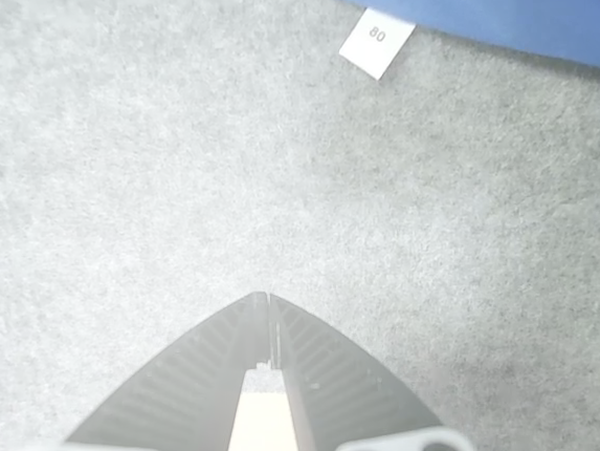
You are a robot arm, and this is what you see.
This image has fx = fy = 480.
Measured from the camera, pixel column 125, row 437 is 7.8 centimetres away.
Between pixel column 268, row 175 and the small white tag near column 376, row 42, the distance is 5.0 centimetres.
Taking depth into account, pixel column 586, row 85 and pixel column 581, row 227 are 4.4 centimetres apart.
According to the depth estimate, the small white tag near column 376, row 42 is 13.7 centimetres from the camera.
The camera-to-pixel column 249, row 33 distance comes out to 13.6 centimetres.
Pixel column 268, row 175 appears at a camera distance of 15.0 centimetres.
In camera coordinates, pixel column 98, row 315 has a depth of 16.9 centimetres.
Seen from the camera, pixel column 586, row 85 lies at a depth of 14.0 centimetres.
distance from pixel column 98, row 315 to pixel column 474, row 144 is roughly 13.9 centimetres
